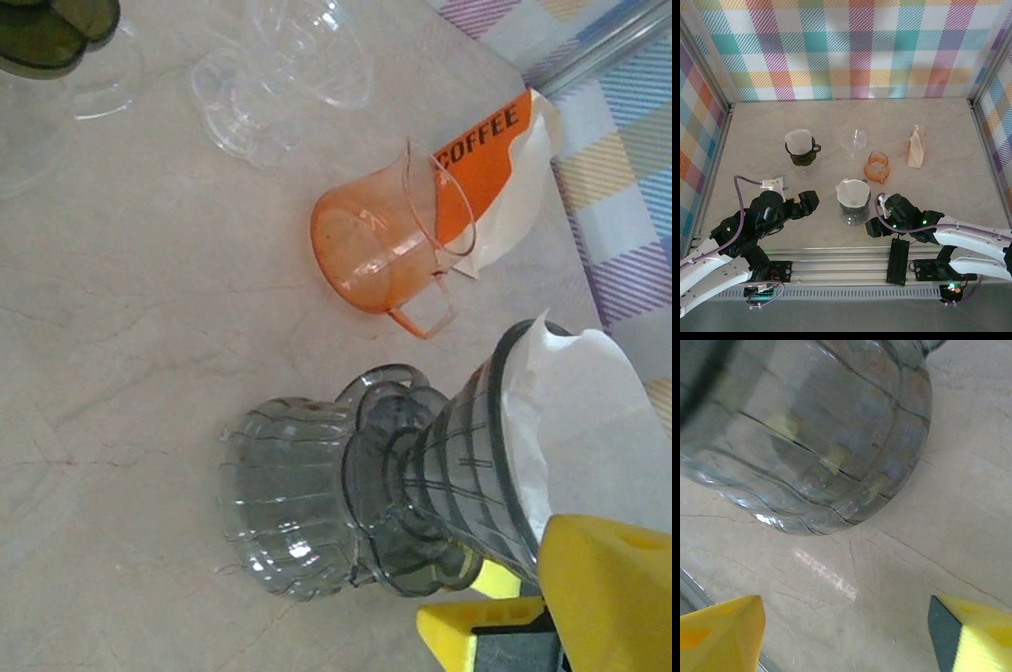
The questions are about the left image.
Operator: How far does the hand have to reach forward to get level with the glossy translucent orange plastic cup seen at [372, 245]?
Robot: 0.314 meters
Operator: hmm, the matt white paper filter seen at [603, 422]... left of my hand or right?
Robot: right
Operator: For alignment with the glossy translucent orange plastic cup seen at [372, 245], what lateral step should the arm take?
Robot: right 0.081 meters
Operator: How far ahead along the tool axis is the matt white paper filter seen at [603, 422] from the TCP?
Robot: 0.090 meters
